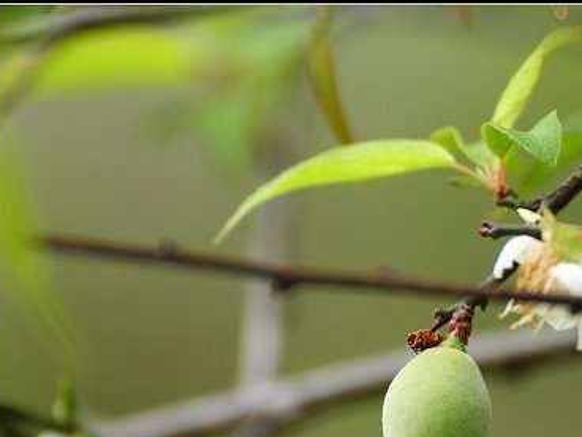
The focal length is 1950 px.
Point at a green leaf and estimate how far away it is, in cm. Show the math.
Pixel: (345, 171)
Edges: (215, 238), (440, 146)
Size in pixels = sqrt((440 - 215)^2 + (238 - 146)^2) = 243 px
Actual size ≈ 4.4 cm
Distance = focal length * actual size / size in pixels = 1950 * 4.4 / 243 = 35.3 cm
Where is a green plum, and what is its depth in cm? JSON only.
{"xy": [435, 420], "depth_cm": 31.7}
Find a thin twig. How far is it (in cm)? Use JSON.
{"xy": [350, 277], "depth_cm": 25.7}
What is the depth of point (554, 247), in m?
0.314
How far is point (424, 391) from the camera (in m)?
0.318
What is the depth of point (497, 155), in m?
0.358
